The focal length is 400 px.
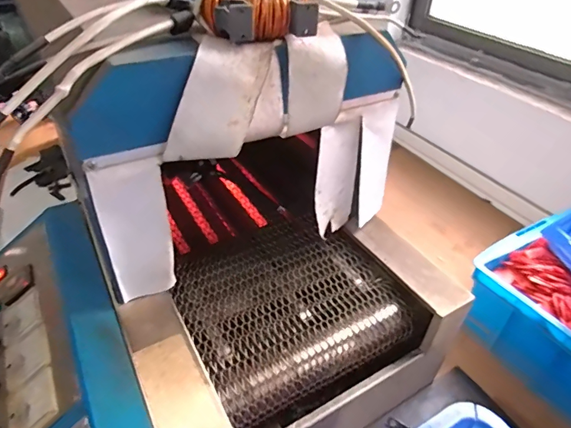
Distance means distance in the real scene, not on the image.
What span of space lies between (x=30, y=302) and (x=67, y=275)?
0.060m

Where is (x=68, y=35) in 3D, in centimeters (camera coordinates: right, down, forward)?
(-20.5, -16.9, 37.6)

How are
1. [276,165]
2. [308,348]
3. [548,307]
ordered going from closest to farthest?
[308,348]
[548,307]
[276,165]

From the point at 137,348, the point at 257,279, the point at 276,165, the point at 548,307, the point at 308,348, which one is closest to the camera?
the point at 137,348

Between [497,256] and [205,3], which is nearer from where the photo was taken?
[205,3]

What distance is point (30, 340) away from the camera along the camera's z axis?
521 mm

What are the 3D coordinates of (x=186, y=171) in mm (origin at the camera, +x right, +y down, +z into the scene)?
(-187, -81, 763)

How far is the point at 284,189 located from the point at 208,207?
0.531 ft

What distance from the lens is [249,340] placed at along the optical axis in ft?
1.783

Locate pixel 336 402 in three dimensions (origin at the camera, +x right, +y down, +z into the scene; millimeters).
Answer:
(67, 251, 545)

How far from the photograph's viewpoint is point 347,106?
22.01 inches

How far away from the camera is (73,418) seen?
43.4cm

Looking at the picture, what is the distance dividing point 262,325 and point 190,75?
0.339m

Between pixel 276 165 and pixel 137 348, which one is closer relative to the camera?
pixel 137 348

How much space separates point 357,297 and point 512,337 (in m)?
0.304

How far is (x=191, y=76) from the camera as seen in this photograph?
41.6 cm

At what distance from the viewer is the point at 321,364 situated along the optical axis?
54.3 centimetres

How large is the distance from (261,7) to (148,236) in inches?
11.57

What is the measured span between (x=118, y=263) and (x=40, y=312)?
152mm

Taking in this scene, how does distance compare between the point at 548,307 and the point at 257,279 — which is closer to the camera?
the point at 257,279

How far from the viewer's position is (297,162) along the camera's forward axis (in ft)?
2.716

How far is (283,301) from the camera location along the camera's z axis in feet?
1.954

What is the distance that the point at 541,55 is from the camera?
1.045 m
